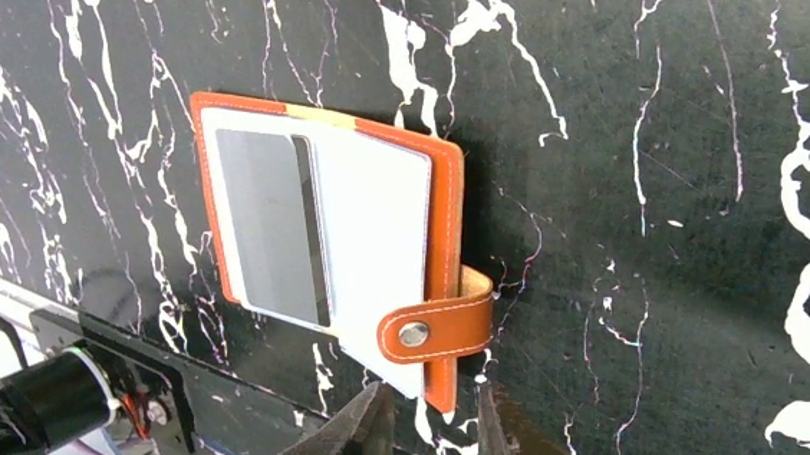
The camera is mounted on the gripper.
gripper too close to the grey credit card. which way should it move sideways, left or right? Format: JSON

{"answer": "right"}

For the card holder at (434, 329) to end up at the grey credit card, does it shift right or left? Format: JSON

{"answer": "left"}

Suppose the gripper extends 6 centimetres forward. Do the fingertips end up beyond the point level with the grey credit card? Format: JSON

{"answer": false}

